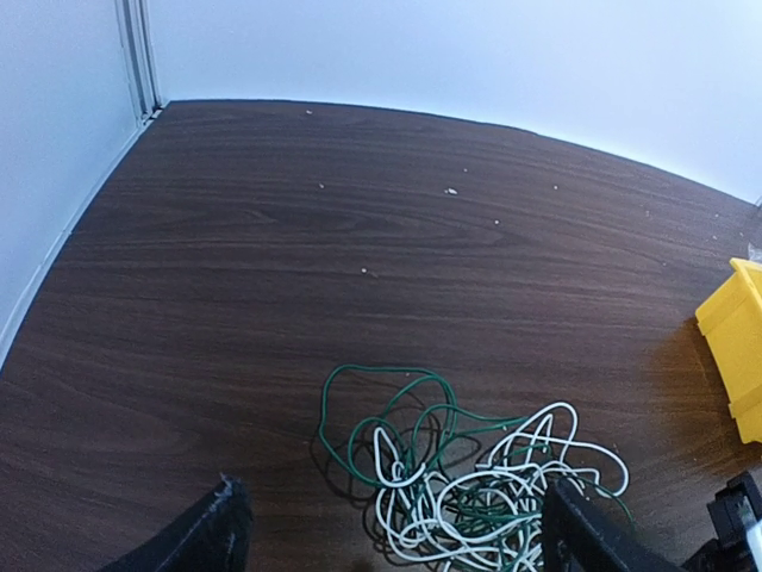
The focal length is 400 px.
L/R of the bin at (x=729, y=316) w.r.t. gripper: right
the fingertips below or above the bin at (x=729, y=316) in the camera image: below
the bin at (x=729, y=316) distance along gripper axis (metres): 0.19
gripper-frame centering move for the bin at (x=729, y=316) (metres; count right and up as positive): 0.31, -0.04
